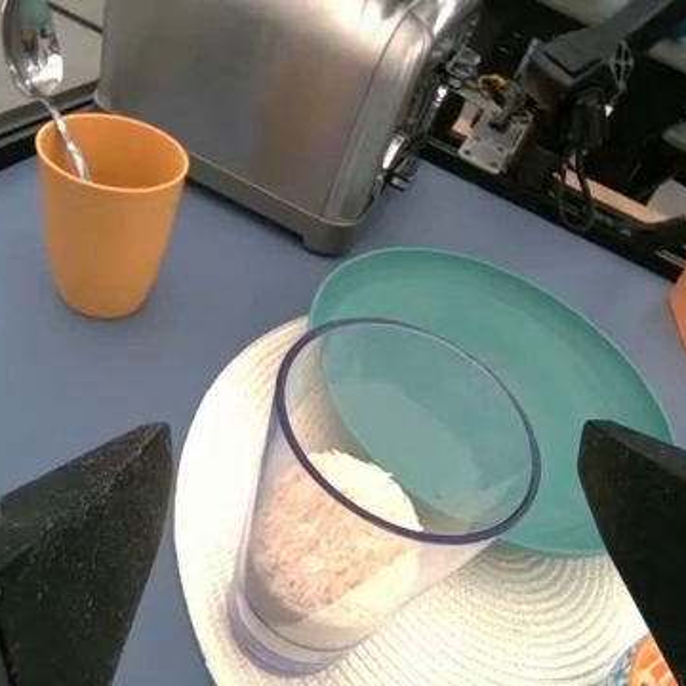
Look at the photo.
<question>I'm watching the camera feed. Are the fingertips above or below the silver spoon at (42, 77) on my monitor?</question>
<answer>The fingertips appear below the silver spoon at (42, 77) in the 2D image.</answer>
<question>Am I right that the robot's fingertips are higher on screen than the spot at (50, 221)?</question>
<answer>No.</answer>
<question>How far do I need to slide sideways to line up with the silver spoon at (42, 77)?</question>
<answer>Roughly 15.4 centimeters left for the silver spoon at (42, 77).</answer>
